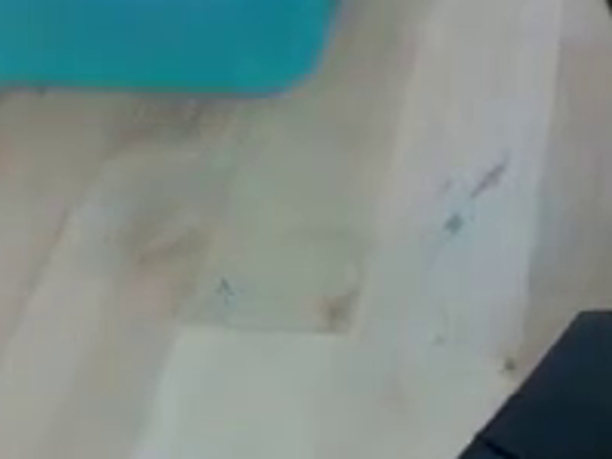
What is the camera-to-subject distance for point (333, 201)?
0.305 meters

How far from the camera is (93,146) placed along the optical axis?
13.38 inches

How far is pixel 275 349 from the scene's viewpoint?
0.917 feet

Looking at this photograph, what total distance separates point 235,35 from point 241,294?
0.266 ft

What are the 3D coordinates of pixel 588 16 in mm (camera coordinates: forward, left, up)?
(326, -96, 72)

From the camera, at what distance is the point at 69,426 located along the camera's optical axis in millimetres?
281

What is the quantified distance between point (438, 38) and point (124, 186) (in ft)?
0.366

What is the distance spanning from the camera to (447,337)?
0.883 ft

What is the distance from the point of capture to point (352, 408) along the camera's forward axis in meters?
0.264

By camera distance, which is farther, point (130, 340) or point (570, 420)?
point (130, 340)

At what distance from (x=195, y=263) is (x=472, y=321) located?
0.084 m

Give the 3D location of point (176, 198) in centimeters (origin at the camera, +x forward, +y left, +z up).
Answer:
(31.9, 3.7, 1.0)

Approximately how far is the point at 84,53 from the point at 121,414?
0.400ft

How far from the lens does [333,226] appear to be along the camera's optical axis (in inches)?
11.80

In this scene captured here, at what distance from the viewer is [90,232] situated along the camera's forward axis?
319 mm

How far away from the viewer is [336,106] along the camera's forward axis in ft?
1.073

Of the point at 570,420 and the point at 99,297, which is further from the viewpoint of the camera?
the point at 99,297

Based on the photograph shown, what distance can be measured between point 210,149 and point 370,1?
0.079 meters

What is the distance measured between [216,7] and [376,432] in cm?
13.4

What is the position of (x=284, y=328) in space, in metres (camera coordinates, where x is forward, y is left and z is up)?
(0.283, 0.005, -0.027)
